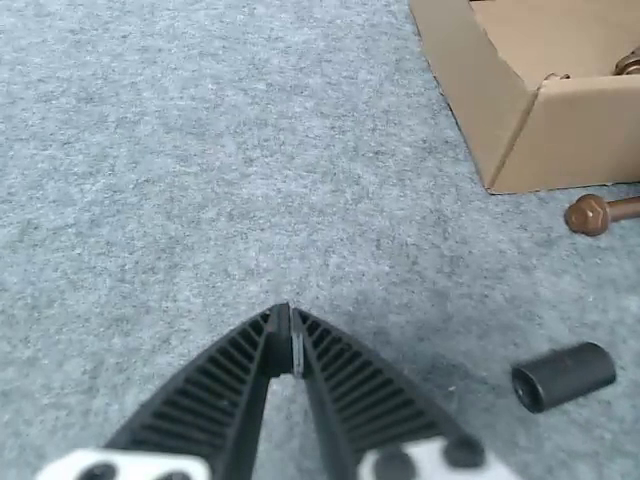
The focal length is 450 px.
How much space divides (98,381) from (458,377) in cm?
14.8

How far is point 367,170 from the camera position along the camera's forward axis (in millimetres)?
249

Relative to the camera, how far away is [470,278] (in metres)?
0.21

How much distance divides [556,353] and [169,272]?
0.562ft

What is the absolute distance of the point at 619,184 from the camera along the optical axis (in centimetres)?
24.7

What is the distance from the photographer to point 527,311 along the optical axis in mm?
204

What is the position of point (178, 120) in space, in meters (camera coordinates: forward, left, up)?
(0.269, 0.083, 0.071)

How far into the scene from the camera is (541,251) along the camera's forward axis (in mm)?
222

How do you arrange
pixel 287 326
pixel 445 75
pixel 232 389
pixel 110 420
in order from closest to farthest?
1. pixel 232 389
2. pixel 287 326
3. pixel 110 420
4. pixel 445 75

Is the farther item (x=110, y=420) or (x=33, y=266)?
(x=33, y=266)

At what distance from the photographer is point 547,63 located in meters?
0.30

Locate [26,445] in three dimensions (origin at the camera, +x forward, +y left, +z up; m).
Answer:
(0.171, 0.111, -0.078)

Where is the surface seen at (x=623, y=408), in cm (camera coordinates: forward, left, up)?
(18.1, -12.3, -6.8)

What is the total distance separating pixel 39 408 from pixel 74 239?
0.08 metres

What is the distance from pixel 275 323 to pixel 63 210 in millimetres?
167

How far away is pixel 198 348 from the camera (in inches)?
7.60

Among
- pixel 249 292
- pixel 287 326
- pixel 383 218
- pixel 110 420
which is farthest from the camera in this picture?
pixel 383 218

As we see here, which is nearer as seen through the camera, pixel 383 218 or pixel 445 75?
pixel 383 218

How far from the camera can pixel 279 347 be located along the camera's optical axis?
0.390 ft

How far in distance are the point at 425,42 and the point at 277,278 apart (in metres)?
0.20

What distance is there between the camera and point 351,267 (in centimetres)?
21.5

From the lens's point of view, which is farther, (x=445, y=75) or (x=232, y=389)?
(x=445, y=75)

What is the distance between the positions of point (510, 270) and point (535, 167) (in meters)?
0.05
